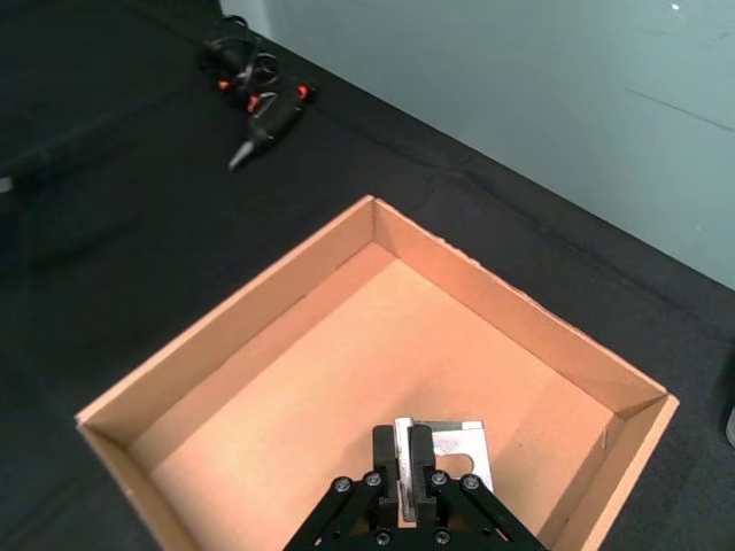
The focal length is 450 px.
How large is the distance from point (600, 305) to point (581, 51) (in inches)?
15.22

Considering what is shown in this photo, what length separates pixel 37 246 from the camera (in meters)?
0.32

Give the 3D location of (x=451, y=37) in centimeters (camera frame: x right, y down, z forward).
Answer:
(12.2, -34.3, 64.5)

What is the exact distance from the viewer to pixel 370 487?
0.13m

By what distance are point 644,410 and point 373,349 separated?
0.481 feet

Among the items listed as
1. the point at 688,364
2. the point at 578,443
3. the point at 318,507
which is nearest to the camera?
the point at 318,507

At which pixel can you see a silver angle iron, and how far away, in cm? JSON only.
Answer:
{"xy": [459, 447], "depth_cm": 15.4}

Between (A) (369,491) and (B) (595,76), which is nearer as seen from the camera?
(A) (369,491)

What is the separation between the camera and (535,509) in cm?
22.0

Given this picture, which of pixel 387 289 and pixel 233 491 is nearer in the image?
pixel 233 491

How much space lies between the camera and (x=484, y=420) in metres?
0.25

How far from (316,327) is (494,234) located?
0.14 m

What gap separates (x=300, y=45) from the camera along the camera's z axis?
0.90 metres

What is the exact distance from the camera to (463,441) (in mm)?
154

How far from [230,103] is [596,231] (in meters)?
0.33

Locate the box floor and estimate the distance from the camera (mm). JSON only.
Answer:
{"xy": [345, 403], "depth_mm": 250}

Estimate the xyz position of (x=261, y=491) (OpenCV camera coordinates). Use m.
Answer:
(-0.052, 0.107, 0.223)

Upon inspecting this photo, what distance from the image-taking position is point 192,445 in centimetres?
23.6

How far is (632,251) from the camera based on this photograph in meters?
0.31
